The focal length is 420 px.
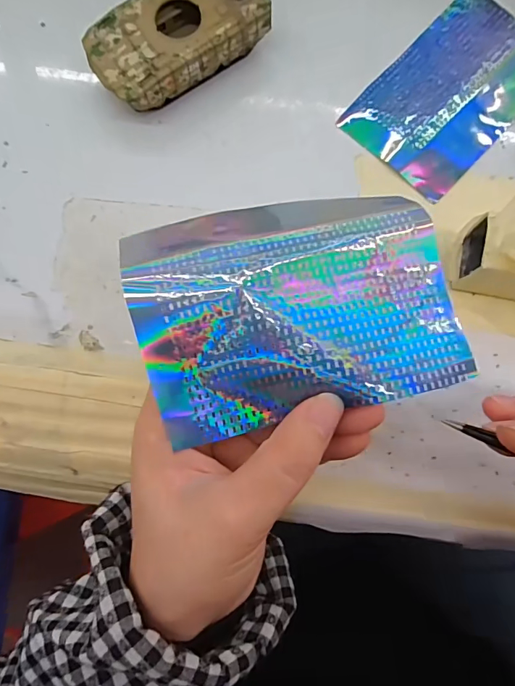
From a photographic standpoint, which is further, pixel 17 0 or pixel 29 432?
pixel 17 0

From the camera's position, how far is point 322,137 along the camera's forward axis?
0.251 meters

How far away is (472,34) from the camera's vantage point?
0.849ft

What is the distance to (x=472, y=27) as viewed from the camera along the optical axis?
260 millimetres

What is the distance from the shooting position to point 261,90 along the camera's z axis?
256 millimetres

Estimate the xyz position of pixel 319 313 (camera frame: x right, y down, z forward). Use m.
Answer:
(0.023, -0.011, 0.157)

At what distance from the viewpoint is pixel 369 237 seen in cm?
16.9

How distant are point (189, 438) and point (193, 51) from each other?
0.669 ft

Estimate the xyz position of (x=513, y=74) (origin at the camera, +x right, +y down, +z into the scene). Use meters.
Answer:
(0.151, -0.158, 0.255)

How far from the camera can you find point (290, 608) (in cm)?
18.4

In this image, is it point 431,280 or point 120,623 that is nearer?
point 120,623

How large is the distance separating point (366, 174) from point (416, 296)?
11.0 cm

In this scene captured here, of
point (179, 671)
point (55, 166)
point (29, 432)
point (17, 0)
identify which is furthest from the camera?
point (17, 0)

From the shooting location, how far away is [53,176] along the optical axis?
0.804 ft

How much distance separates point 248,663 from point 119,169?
0.253m

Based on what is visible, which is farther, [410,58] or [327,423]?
[410,58]

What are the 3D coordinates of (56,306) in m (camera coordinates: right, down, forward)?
(-0.109, -0.019, 0.231)

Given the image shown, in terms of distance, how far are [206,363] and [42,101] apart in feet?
0.677

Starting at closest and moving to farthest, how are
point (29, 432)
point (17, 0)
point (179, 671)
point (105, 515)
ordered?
point (179, 671) → point (105, 515) → point (29, 432) → point (17, 0)

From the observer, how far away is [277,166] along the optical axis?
0.813 feet

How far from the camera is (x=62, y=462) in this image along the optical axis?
8.23 inches

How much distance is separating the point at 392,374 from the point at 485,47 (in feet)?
0.749

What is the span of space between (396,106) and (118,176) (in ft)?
0.543
